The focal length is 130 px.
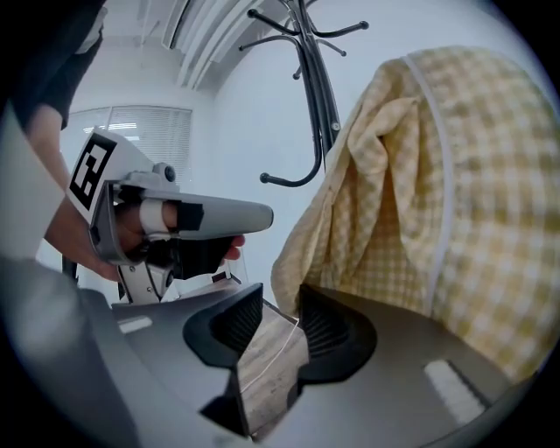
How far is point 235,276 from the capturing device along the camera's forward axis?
1.627 meters

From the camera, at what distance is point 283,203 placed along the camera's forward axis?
801 millimetres

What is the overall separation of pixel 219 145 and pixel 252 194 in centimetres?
90.2

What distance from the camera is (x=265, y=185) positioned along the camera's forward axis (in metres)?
0.886

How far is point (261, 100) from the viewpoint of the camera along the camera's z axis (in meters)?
0.779

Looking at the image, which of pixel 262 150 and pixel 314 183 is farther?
pixel 262 150

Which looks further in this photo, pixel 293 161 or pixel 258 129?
pixel 258 129

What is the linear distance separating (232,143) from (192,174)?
0.675m

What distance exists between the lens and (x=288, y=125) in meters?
0.669

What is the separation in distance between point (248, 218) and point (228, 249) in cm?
5.2

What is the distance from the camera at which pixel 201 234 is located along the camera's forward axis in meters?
0.087

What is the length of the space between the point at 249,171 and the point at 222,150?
2.075ft

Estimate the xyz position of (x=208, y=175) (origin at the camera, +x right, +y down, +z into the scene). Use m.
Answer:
(-0.919, -0.563, 1.496)

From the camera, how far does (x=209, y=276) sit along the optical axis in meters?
1.627

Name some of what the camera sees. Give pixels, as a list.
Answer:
- yellow checked garment (437, 192)
- black coat rack (319, 95)

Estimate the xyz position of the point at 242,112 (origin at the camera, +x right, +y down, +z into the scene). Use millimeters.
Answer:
(-343, -952, 952)

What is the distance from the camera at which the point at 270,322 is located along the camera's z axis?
0.983 m

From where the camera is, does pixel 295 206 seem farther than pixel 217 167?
No
